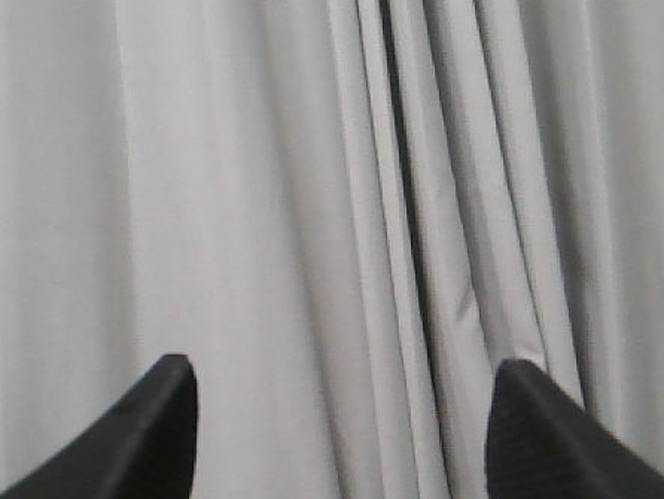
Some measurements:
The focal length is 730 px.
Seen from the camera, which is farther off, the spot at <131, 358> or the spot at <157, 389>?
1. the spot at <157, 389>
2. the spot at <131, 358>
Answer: 2
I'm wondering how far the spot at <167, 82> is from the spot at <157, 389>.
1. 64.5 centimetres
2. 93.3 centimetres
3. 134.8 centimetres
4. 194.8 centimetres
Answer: 1
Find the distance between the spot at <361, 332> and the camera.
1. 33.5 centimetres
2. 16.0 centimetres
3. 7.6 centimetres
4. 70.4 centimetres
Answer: 4
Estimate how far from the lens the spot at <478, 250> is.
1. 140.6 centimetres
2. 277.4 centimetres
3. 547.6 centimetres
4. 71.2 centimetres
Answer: 4
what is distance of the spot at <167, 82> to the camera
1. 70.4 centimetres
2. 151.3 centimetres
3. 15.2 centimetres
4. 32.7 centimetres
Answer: 1
